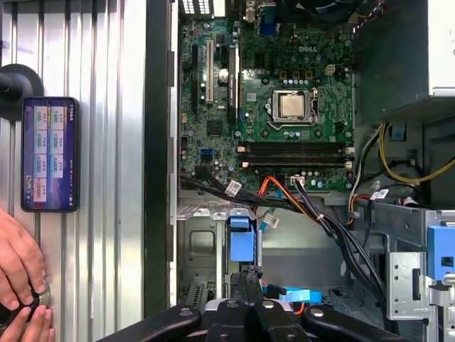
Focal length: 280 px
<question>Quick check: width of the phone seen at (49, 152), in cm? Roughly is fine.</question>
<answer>Roughly 8 centimetres.</answer>
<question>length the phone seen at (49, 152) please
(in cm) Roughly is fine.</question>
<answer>Roughly 16 centimetres.</answer>
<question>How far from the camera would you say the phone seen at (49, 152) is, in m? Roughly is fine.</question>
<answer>Roughly 0.40 metres.</answer>
